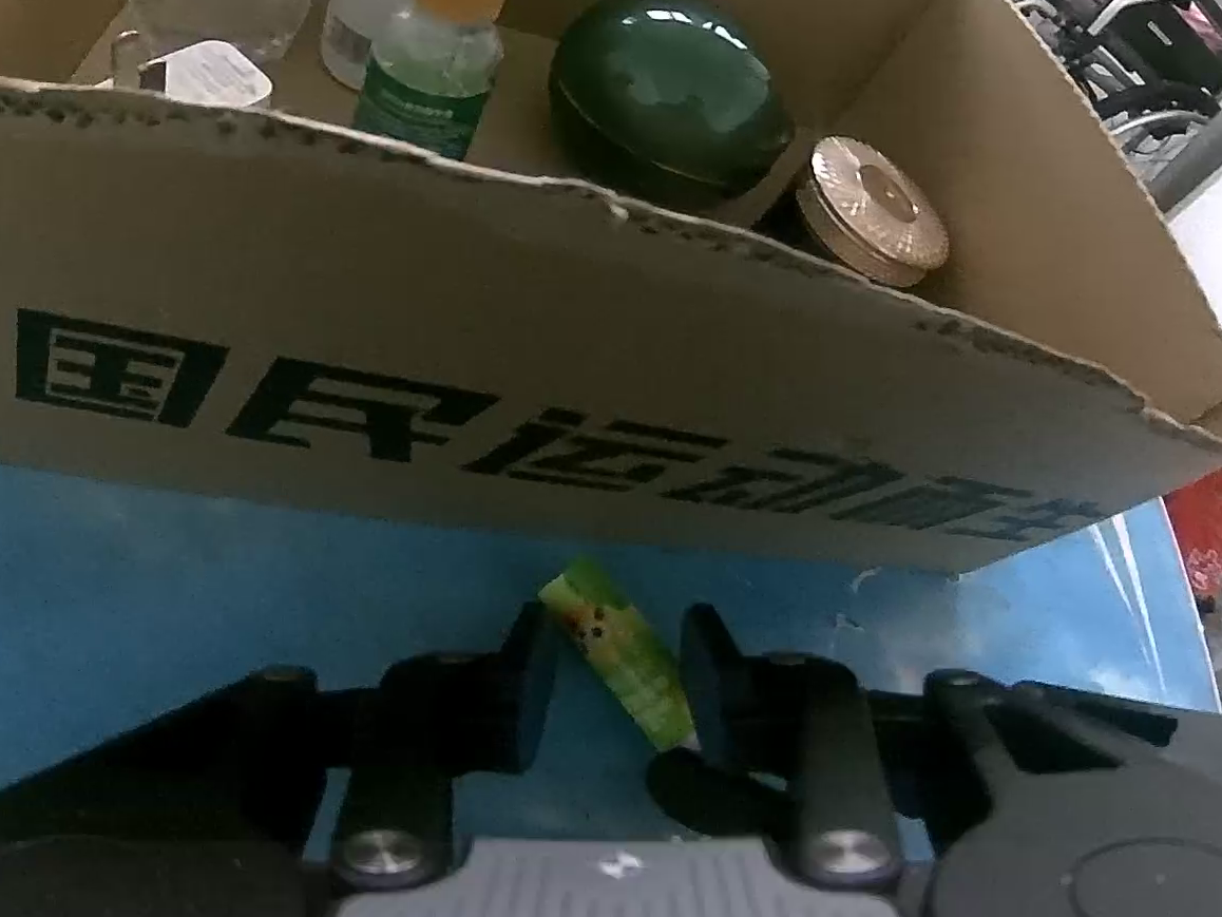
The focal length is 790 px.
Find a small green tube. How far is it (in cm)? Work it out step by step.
Position in the image: (610, 648)
Opposite edges: (600, 680), (658, 636)
Apparent size = √((658 - 600)² + (680 - 636)²) = 73 px
Actual size ≈ 1.6 cm
Depth = focal length × actual size / apparent size = 790 × 1.6 / 73 = 17.3 cm
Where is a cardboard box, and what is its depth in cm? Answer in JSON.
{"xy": [292, 308], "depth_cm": 9.3}
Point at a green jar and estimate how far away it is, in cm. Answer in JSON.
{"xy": [664, 88], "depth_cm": 22.3}
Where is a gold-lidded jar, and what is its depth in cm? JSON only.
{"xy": [870, 213], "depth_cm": 23.9}
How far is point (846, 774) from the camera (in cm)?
7.3
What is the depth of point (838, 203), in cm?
23.5
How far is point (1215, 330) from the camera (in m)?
0.162
